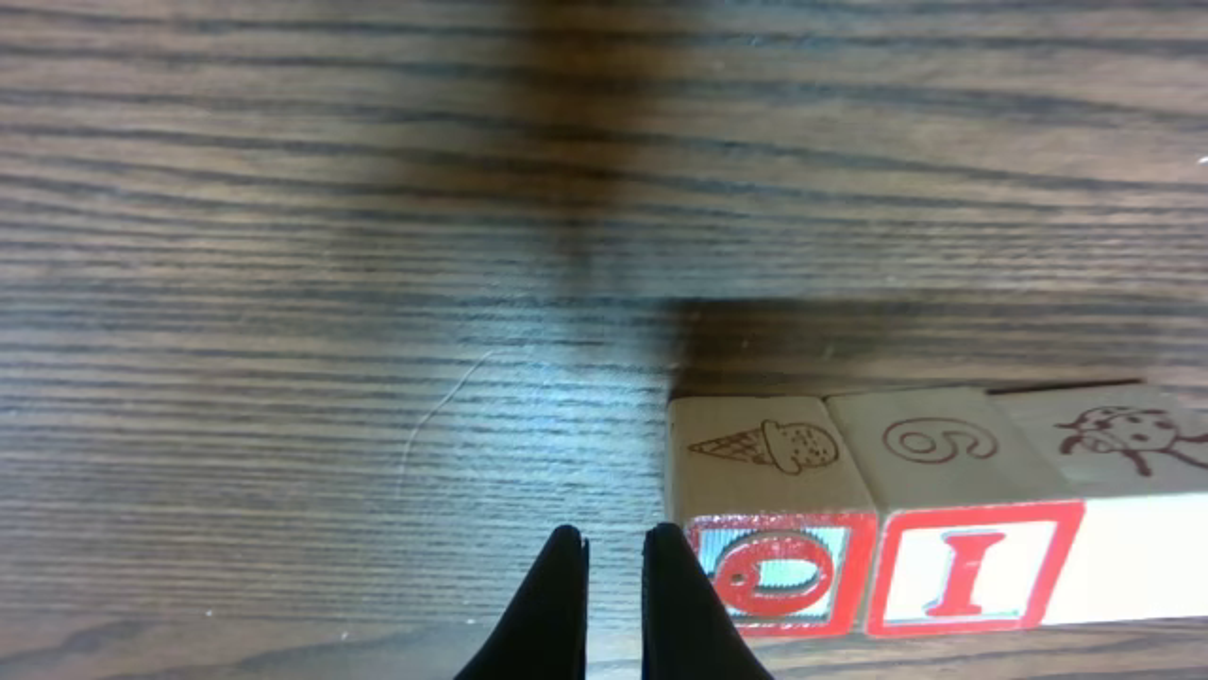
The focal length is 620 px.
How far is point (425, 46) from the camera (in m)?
0.09
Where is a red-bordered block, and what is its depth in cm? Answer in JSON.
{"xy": [786, 563], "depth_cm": 9.4}
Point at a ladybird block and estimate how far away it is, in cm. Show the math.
Position in the image: (1118, 435)
Edges: (1100, 387), (1115, 617)
Size in the image = sqrt((1115 - 1100)^2 + (617 - 387)^2) = 230 px
Physical size: about 3.9 cm
Distance from the camera = focal length * physical size / size in the image = 620 * 3.9 / 230 = 10.5 cm
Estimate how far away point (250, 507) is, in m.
0.13
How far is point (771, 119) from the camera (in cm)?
9.2
